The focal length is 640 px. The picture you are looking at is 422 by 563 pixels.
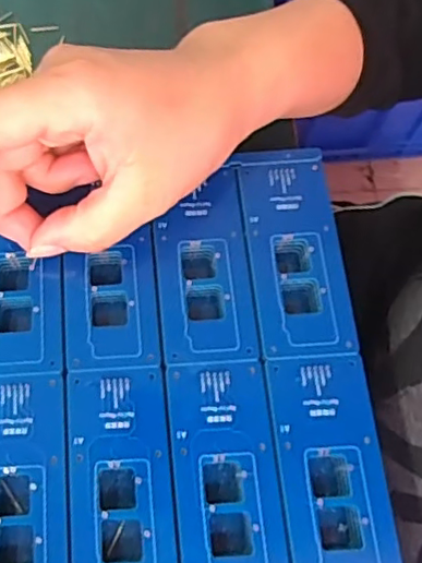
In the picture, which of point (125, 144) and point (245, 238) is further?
point (245, 238)

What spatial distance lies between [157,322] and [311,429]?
73 millimetres

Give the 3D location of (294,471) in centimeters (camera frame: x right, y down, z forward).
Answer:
(3.1, 7.2, 25.8)

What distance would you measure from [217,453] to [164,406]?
0.027m

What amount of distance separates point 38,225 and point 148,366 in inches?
2.89

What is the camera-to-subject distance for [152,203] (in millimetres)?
246

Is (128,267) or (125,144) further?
(128,267)

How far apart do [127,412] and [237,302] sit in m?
0.065

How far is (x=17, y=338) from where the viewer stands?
261mm

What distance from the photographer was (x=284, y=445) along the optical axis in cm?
26.0

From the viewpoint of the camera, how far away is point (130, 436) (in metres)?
0.253

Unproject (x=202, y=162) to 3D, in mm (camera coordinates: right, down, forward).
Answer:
(-4, -48, 252)

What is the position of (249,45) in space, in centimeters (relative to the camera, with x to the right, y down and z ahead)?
(1.5, -9.9, 26.5)

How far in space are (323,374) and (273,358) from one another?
0.020 metres

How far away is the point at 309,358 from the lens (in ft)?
0.888

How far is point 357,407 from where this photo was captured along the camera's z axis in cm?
26.7

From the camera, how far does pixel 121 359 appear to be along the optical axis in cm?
26.2

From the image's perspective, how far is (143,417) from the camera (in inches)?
10.08

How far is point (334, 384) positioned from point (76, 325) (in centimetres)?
10.7

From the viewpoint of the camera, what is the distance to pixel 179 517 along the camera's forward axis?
0.813 feet
